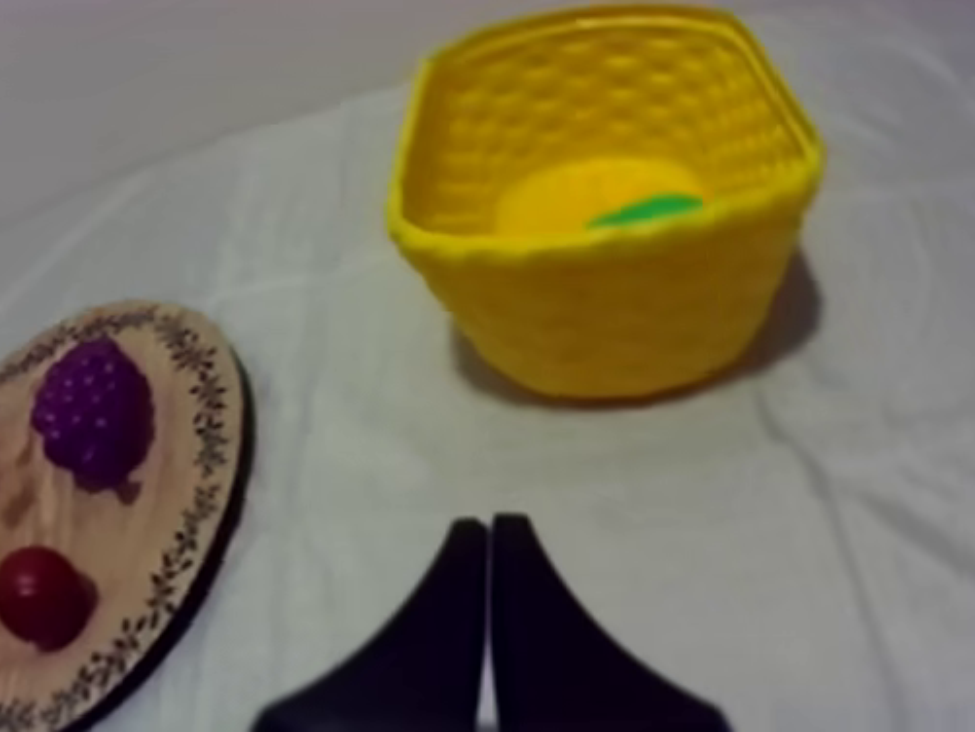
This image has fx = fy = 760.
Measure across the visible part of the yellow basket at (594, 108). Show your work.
Physical size: about 16.5 cm
Edge pixels: (390, 201), (808, 201)
Size in pixels = 808 - 390 = 418 px
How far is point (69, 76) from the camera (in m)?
0.56
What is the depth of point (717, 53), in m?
0.39
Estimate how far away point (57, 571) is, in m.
0.30
